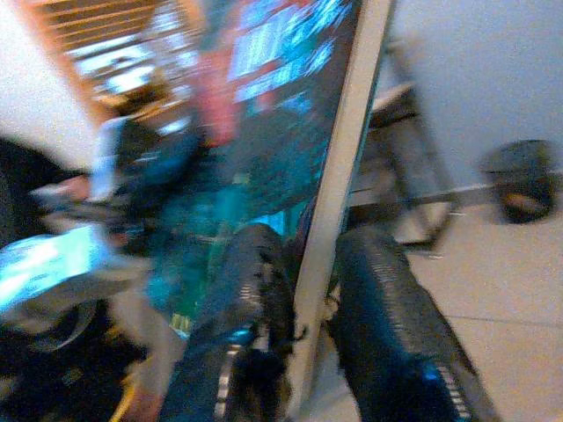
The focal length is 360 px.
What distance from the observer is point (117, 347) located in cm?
89.5

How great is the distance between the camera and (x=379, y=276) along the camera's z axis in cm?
7.0

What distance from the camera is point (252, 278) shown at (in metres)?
0.067

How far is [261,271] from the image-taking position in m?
0.069

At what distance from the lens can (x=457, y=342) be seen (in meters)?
0.065
